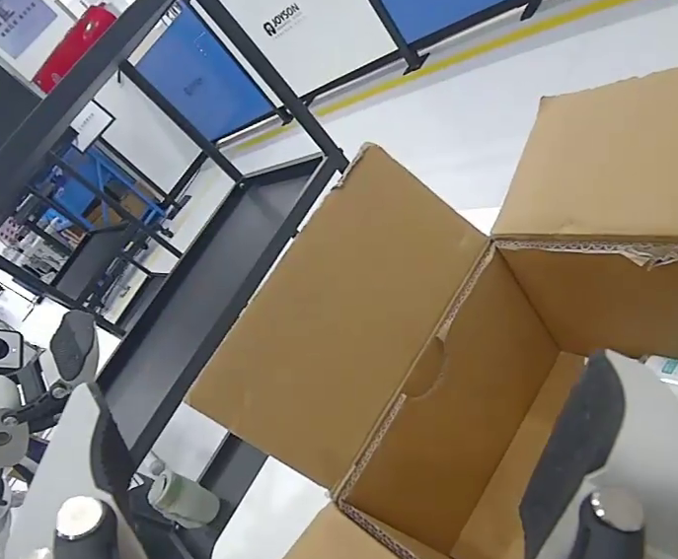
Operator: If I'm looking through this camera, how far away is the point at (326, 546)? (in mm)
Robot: Roughly 274 millimeters from the viewpoint.
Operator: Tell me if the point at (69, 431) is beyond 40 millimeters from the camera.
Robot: yes
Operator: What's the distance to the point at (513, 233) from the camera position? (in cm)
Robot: The depth is 35.3 centimeters.
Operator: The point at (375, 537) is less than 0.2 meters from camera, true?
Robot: no
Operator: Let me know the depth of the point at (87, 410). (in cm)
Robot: Depth: 10.4 centimeters.
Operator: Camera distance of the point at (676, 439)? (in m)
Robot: 0.073 meters, roughly.
